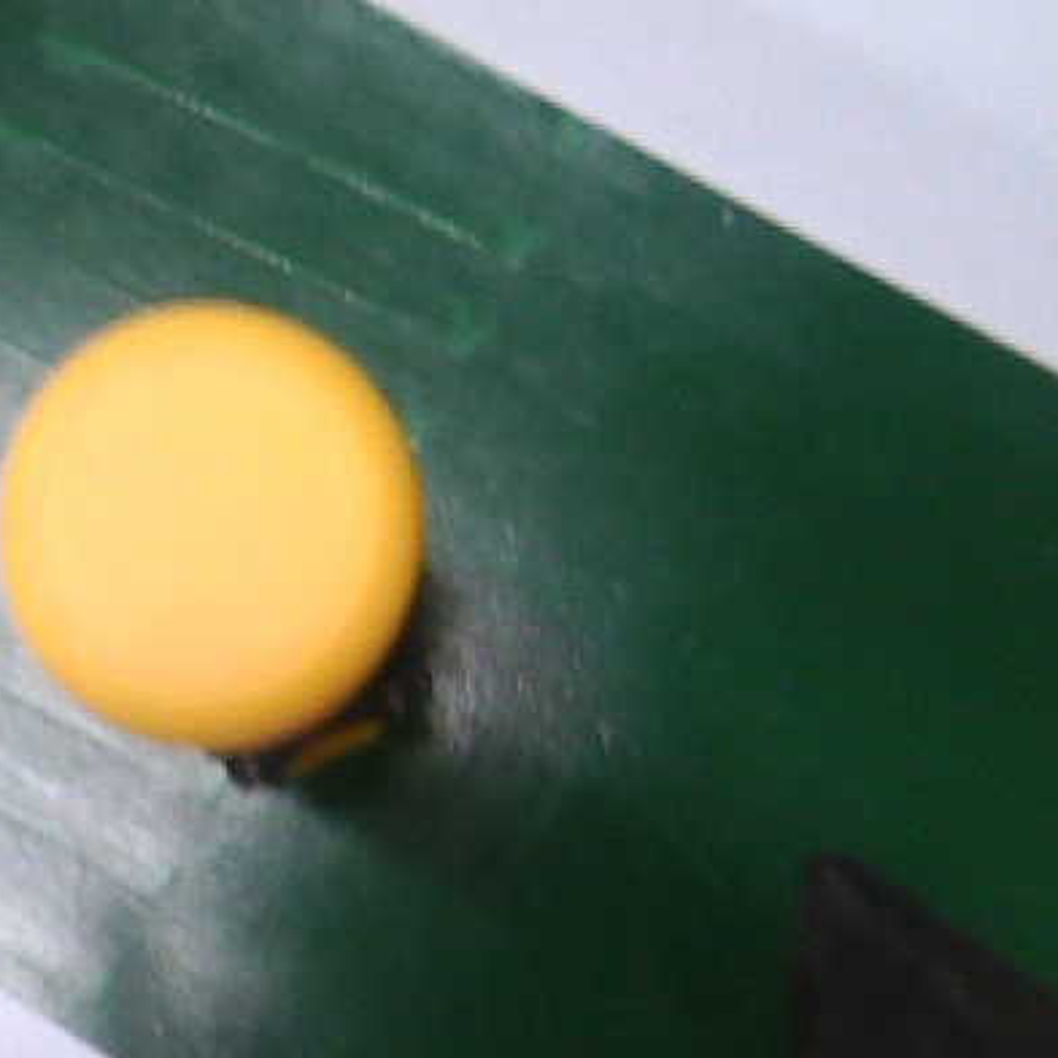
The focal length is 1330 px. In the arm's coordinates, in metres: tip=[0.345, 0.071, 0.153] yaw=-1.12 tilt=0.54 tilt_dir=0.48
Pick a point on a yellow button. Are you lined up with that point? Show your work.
Yellow button: pixel (211, 511)
Where the gripper would land: (376, 940)
Gap right in the picture ≈ -0.013 m
Gap up in the picture ≈ 0.041 m
Picture right, in the arm's axes = (cos(yaw), sin(yaw)) = (cos(-1.12), sin(-1.12)) = (0.436, -0.900)
Picture up, in the arm's axes = (-sin(yaw), cos(yaw)) = (0.900, 0.436)
Move = gap right × picture right + gap up × picture up = -0.013 × (0.436, -0.900) + 0.041 × (0.900, 0.436) = (0.031, 0.030) m
Goal = tip + move = (0.345, 0.071) + (0.031, 0.030) = (0.376, 0.101) m
Length of the move = √(0.031² + 0.030²) = 0.043 m
Lined up (within 0.02 m)? 0.043 ≥ 0.02, so no
